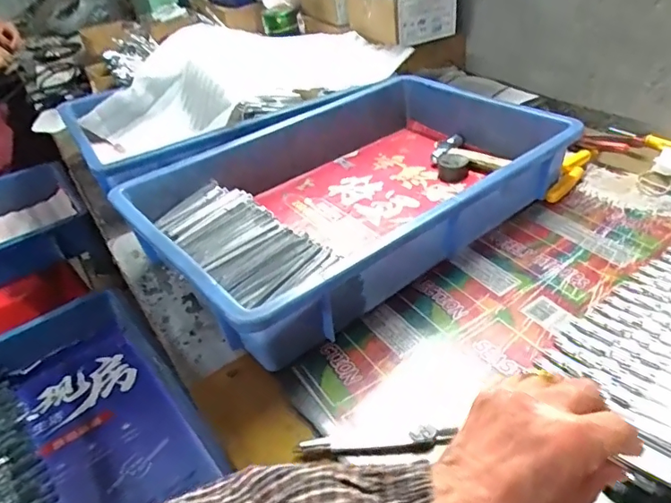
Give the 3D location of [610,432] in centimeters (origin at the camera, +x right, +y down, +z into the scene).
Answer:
(12.8, 8.5, 22.7)

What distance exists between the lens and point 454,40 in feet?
2.674

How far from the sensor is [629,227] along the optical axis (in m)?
0.506

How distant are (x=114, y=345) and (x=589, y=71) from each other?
74.5 centimetres

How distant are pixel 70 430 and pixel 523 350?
20.30 inches

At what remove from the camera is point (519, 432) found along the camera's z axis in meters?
0.234

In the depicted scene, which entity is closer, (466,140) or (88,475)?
(88,475)

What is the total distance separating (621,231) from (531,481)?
0.373 meters

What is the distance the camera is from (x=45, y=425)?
617 mm

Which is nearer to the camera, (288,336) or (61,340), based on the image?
(288,336)

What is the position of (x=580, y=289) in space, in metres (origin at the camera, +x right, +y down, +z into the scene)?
(0.222, 0.035, 0.444)

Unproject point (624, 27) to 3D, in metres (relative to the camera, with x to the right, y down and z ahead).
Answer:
(0.354, -0.275, 0.595)

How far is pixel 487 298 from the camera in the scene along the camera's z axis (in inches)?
17.82

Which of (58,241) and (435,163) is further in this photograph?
(58,241)

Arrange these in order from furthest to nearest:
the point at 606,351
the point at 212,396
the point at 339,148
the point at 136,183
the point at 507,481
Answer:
1. the point at 339,148
2. the point at 136,183
3. the point at 212,396
4. the point at 606,351
5. the point at 507,481

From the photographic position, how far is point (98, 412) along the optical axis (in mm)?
628

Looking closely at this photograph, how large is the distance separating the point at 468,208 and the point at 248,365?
23.9cm

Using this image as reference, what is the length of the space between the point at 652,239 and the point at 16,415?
73.0cm

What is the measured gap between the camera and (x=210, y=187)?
23.17 inches

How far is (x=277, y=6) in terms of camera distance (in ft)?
3.071

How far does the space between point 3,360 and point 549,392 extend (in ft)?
2.116

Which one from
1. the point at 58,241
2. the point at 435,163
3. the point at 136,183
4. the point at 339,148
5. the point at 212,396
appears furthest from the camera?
the point at 58,241

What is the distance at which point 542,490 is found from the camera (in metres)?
0.220
